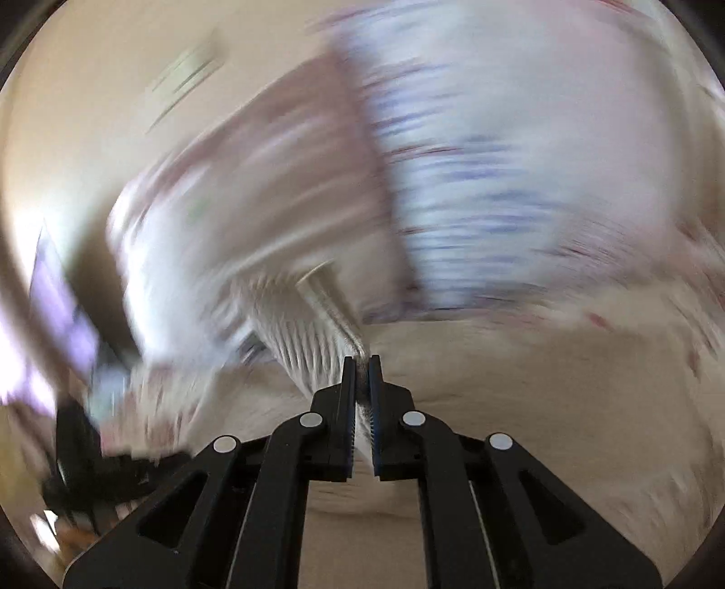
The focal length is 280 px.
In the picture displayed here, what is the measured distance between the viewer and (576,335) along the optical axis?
19.0cm

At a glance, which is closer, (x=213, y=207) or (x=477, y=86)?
(x=477, y=86)

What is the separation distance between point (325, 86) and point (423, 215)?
17.6cm

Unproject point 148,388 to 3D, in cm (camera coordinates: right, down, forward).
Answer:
(-35.0, 15.4, 34.3)

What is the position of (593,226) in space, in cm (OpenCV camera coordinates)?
(24.4, -7.2, 21.0)

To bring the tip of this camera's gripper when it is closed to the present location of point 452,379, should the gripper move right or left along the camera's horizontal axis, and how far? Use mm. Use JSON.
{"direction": "right", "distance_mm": 74}

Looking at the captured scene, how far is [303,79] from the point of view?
0.730 ft

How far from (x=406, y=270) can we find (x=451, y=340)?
9.6cm

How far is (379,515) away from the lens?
14.0 cm

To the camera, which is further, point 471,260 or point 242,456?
point 471,260

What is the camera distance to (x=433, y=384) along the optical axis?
21.6 centimetres

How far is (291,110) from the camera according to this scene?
23.6 centimetres

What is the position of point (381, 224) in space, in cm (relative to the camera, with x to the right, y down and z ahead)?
(2.2, -7.4, 28.6)

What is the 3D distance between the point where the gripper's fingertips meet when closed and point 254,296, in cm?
9.1

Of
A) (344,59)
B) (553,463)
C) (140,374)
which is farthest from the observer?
(140,374)

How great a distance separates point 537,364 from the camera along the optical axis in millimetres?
189

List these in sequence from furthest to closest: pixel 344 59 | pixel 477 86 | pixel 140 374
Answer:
1. pixel 140 374
2. pixel 344 59
3. pixel 477 86

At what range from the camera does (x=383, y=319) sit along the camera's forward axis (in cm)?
29.9

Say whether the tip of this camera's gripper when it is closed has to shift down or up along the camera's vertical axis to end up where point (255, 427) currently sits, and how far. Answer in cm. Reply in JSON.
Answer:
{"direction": "down", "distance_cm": 8.1}

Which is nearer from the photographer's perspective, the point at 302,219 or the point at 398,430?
the point at 398,430

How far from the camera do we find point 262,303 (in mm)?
171

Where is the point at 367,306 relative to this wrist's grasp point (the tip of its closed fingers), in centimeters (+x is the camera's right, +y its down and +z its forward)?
(0.7, -2.4, 16.8)

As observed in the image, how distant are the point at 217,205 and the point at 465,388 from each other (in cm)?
29.5

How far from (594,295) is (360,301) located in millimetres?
260

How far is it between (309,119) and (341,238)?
131 mm

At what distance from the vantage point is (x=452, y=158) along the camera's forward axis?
232 mm

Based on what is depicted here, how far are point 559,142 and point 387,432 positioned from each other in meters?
0.275
